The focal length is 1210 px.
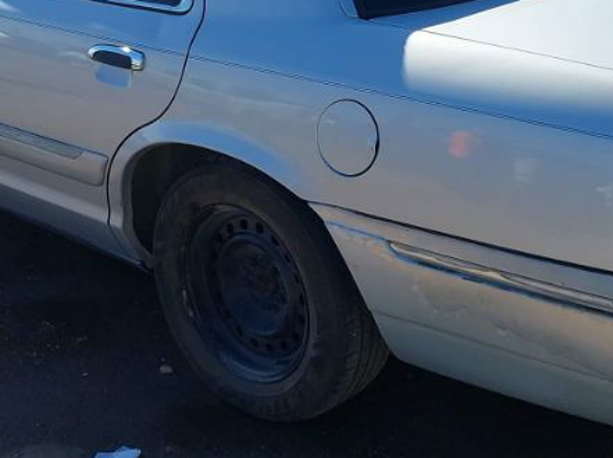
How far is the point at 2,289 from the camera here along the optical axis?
4.27 m

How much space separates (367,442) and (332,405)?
0.63 feet

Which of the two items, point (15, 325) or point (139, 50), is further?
point (15, 325)

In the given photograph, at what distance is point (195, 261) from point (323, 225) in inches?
22.7

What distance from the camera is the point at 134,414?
349 cm

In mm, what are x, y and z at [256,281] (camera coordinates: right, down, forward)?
(-135, 140, 3308)

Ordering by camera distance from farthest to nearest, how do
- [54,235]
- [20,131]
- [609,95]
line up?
[54,235] > [20,131] > [609,95]

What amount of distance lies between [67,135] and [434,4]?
1.19 metres

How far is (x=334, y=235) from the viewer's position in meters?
2.87

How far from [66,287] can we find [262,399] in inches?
48.1

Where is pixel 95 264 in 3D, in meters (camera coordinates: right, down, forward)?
(-0.77, 0.13, 4.45)

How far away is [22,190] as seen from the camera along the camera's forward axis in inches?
151

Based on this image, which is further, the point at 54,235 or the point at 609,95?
the point at 54,235

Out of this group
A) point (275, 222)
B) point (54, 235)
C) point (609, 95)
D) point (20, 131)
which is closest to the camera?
point (609, 95)

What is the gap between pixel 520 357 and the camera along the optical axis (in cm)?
267

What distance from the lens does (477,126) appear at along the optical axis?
2539 millimetres

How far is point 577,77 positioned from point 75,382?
1.88 meters

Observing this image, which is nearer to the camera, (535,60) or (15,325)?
(535,60)

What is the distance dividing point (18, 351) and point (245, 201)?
1160 mm

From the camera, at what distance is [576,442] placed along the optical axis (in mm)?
3249

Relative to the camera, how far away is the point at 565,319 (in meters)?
2.53

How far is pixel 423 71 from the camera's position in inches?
104

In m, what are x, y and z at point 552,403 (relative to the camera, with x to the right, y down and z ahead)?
(0.55, 0.39, 2.70)
